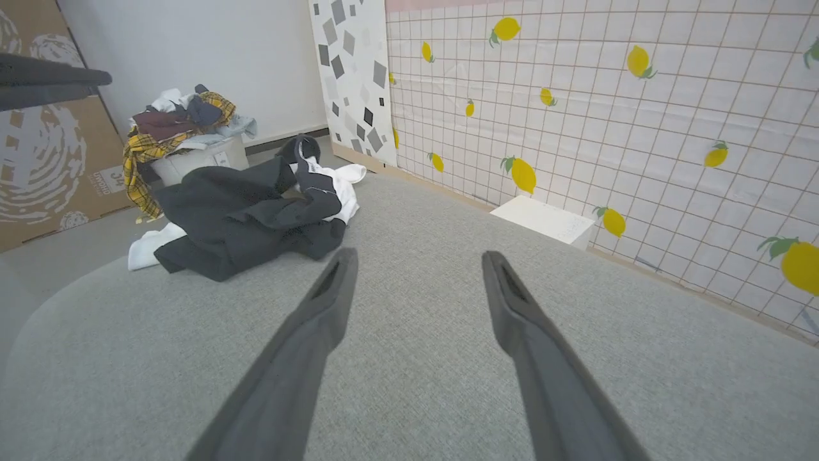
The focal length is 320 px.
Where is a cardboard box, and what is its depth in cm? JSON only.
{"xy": [61, 145], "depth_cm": 115.0}
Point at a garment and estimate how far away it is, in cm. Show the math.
Position in the image: (246, 225)
Opposite edges: (185, 230), (337, 195)
Apparent size = sqrt((337 - 185)^2 + (230 - 195)^2) = 156 px
Actual size ≈ 14.9 cm
Depth = focal length * actual size / apparent size = 320 * 14.9 / 156 = 30.6 cm
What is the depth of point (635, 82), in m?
0.627
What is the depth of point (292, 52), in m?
1.734
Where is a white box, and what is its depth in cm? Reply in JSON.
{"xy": [222, 154], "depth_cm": 129.1}
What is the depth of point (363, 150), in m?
1.481
